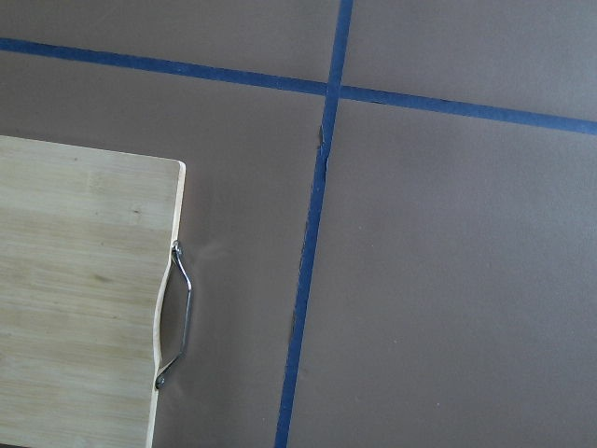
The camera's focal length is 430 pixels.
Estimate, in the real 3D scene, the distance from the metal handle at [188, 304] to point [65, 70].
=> 21.3 centimeters
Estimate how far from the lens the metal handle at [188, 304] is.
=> 35.0 centimeters
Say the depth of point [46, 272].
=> 33.6 centimeters
